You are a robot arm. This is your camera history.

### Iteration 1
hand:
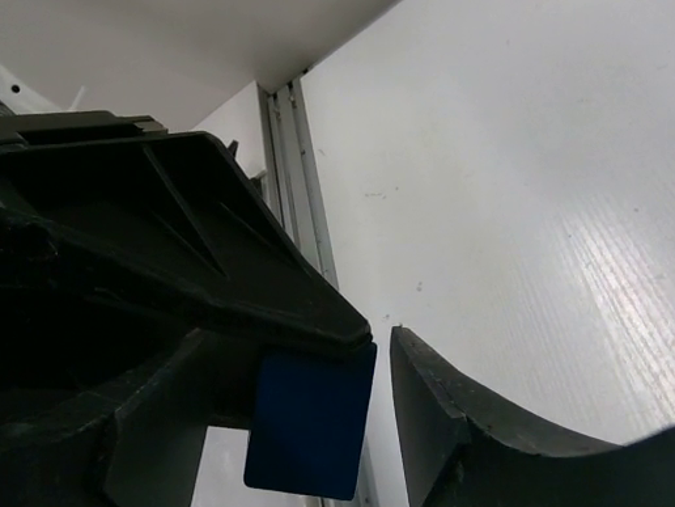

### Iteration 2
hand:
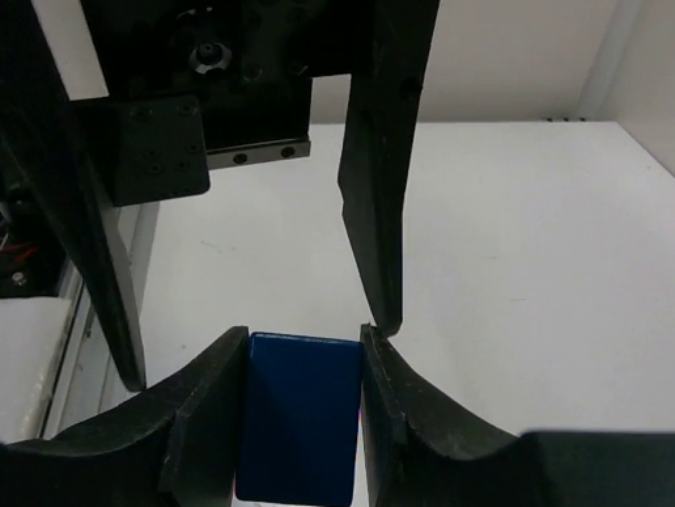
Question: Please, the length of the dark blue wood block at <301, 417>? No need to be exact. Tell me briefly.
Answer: About 41 millimetres.


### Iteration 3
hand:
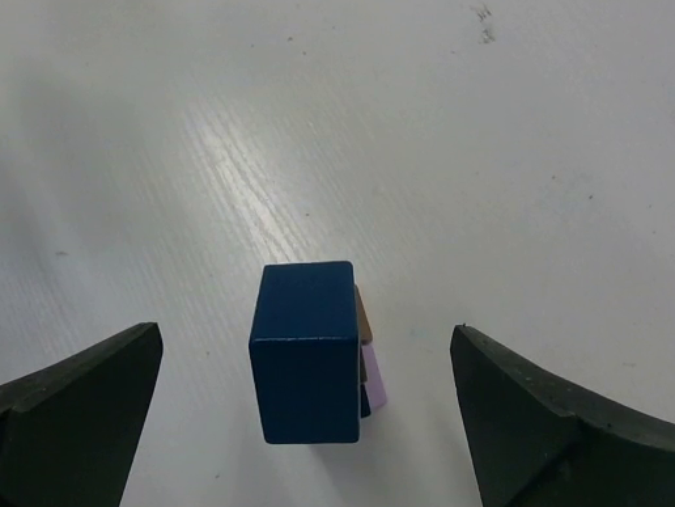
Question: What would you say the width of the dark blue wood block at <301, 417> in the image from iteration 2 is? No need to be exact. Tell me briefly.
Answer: Best guess: 29 millimetres.

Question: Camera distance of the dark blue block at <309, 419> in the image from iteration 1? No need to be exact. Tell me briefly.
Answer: Approximately 131 millimetres.

